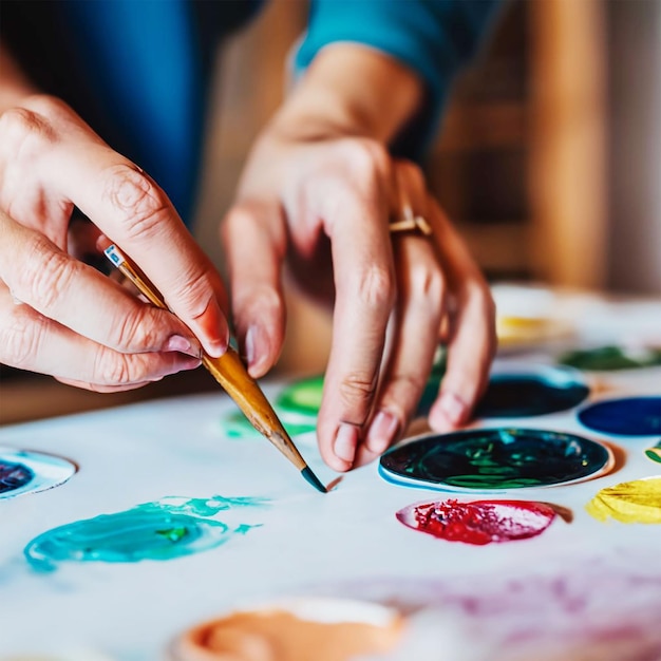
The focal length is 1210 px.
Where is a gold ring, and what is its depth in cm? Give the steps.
Position in the image: (410, 223)
Opposite edges: (391, 221), (431, 226)
Apparent span = sqrt((431 - 391)^2 + (226 - 221)^2) = 40 px
Physical span ≈ 1.4 cm
Distance = focal length * physical span / apparent span = 1210 * 1.4 / 40 = 42.4 cm
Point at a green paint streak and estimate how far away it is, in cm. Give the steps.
Position in the image: (140, 532)
Opposite edges: (24, 553), (267, 503)
Apparent span = sqrt((267 - 24)^2 + (553 - 503)^2) = 248 px
Physical span ≈ 6.7 cm
Distance = focal length * physical span / apparent span = 1210 * 6.7 / 248 = 32.7 cm
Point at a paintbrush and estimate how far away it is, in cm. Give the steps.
Position in the image: (228, 377)
Opposite edges: (110, 246), (325, 491)
Apparent span = sqrt((325 - 110)^2 + (491 - 246)^2) = 326 px
Physical span ≈ 9.8 cm
Distance = focal length * physical span / apparent span = 1210 * 9.8 / 326 = 36.4 cm
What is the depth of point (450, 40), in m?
0.56
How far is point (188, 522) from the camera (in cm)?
33.5
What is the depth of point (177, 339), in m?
0.35
